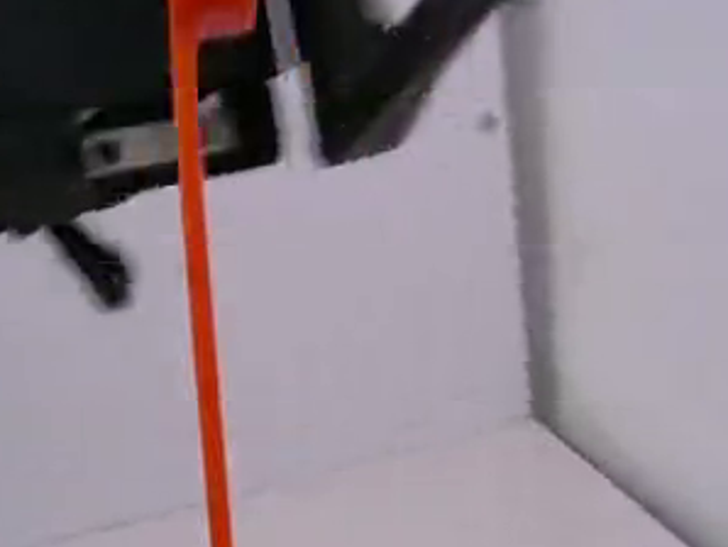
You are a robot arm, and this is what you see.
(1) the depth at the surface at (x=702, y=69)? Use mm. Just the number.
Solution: 679
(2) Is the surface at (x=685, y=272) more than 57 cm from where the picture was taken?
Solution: yes
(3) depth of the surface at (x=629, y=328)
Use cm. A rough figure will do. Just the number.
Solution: 82
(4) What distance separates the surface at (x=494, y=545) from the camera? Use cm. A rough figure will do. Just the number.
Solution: 78
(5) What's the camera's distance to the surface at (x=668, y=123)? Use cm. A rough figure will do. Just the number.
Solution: 72
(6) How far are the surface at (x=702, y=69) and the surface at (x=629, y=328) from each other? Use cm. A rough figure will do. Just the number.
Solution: 23
